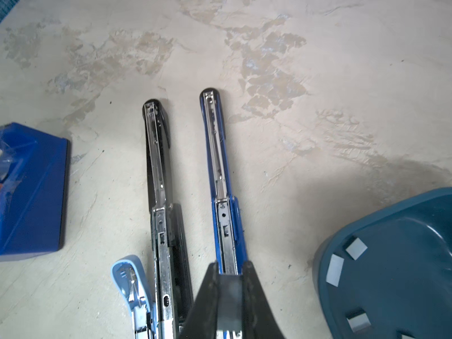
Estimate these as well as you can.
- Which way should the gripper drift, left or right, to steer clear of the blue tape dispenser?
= right
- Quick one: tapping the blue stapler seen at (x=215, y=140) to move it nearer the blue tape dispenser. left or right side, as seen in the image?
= right
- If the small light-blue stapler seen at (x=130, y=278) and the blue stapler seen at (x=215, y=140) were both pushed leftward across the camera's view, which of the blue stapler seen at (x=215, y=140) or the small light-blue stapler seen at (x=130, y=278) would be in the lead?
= the small light-blue stapler
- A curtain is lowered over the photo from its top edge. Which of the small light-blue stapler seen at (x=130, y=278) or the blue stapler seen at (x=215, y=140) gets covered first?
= the blue stapler
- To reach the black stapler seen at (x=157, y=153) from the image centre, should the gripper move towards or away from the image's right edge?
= away from
